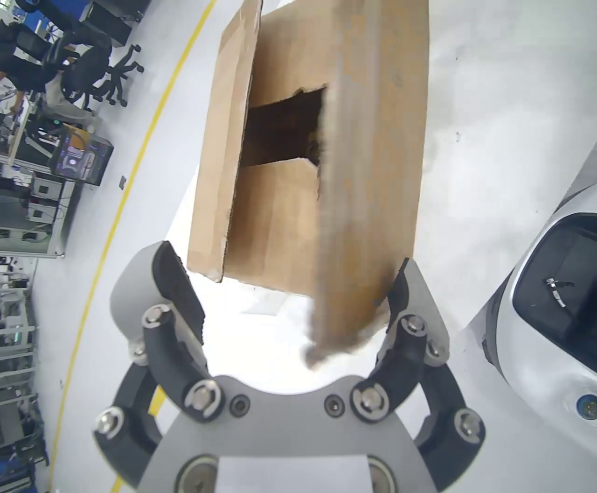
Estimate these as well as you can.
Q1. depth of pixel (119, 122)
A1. It's roughly 2183 millimeters from the lens.

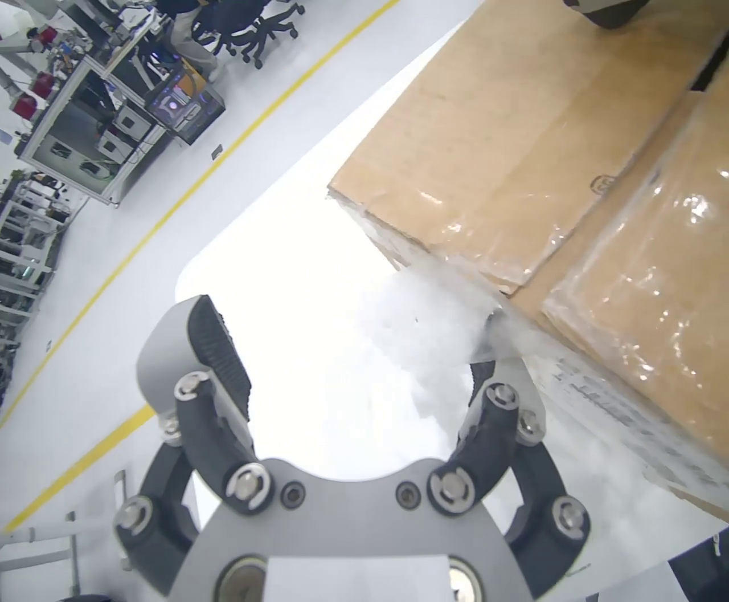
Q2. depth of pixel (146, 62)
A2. It's roughly 2024 millimeters from the lens.

